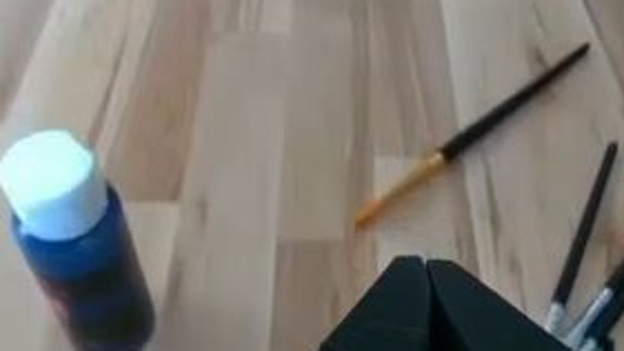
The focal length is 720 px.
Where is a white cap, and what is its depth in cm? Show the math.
Position in the image: (52, 181)
Endpoints: (30, 136), (79, 236)
Size in the image = sqrt((79 - 30)**2 + (236 - 136)**2) = 111 px
Real size ~ 3.2 cm
Distance from the camera = focal length * real size / size in the image = 720 * 3.2 / 111 = 20.8 cm
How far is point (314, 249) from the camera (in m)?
0.31
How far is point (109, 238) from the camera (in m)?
0.23
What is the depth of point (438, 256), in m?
0.31
